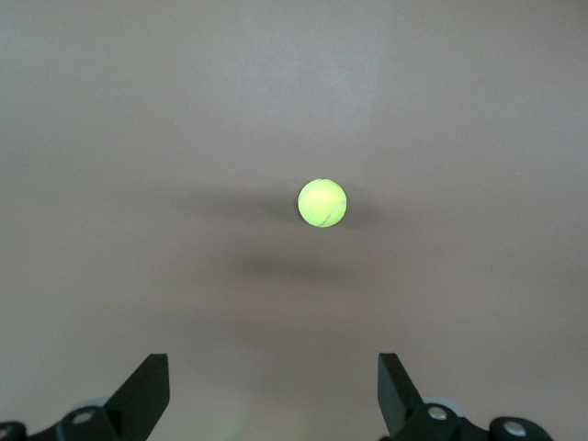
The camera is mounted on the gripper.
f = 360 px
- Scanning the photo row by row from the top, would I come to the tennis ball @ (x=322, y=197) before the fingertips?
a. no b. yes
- b.
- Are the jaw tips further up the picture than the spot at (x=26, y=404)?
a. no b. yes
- b.
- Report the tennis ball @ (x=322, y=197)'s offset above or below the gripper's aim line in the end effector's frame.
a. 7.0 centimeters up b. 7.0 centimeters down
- a.
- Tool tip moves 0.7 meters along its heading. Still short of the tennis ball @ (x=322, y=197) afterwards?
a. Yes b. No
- b.
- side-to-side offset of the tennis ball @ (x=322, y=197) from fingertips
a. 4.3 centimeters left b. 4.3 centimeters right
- b.
